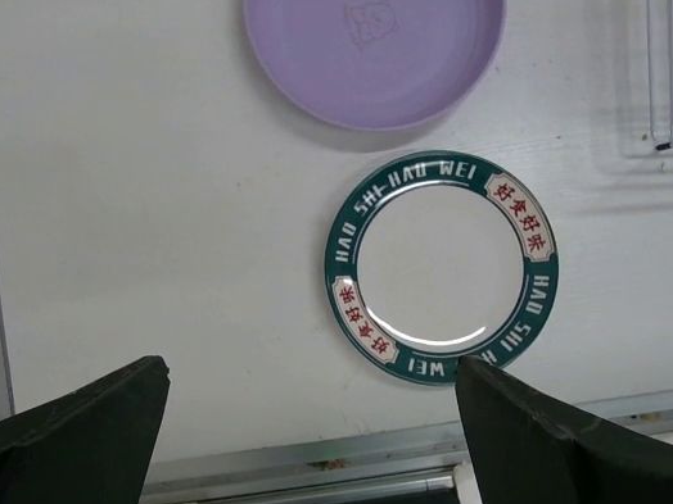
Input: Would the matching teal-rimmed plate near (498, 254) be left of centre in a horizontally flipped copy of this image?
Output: yes
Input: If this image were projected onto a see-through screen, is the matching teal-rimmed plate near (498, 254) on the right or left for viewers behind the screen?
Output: left
